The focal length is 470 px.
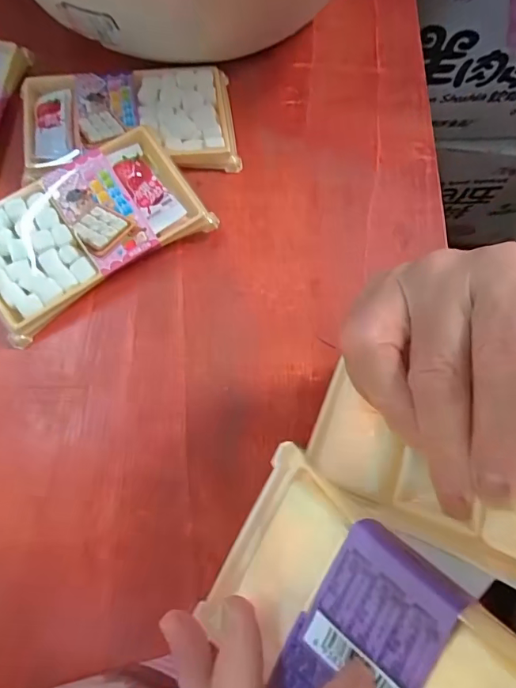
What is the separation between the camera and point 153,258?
0.934ft

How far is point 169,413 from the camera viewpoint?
0.856ft

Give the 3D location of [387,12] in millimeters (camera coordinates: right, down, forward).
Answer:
(96, -247, 350)

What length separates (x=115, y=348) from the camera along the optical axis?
0.879ft

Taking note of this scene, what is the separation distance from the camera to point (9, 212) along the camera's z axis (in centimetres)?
26.3

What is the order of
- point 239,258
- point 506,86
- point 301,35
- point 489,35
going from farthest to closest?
point 506,86
point 489,35
point 301,35
point 239,258

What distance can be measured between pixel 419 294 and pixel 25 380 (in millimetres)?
213

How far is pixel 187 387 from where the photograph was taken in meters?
0.265

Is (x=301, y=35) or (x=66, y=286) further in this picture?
(x=301, y=35)

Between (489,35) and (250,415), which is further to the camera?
(489,35)

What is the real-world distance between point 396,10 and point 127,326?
0.308 m

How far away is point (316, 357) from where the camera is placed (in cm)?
27.5

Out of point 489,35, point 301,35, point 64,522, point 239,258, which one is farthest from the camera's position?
point 489,35

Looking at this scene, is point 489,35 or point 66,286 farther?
point 489,35

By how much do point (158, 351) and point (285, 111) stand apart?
0.612 feet

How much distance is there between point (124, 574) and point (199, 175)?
23.5 centimetres

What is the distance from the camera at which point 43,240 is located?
0.861 ft

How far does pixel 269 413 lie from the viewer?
26.5 cm

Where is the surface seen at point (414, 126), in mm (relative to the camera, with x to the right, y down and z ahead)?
(108, -151, 325)

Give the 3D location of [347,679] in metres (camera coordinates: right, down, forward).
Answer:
(0.025, 0.095, 0.133)

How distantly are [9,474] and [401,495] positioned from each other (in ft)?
0.654

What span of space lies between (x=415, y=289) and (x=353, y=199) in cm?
16.2

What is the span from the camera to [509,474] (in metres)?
0.139
